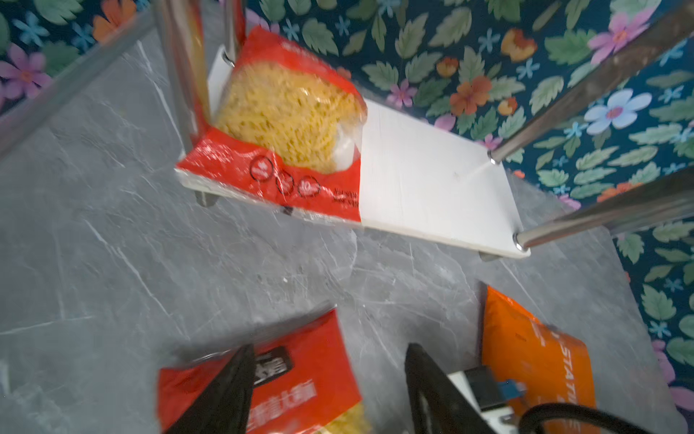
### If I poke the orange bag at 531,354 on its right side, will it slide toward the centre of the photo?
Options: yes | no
yes

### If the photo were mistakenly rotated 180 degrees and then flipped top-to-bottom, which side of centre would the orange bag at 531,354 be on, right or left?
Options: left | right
left

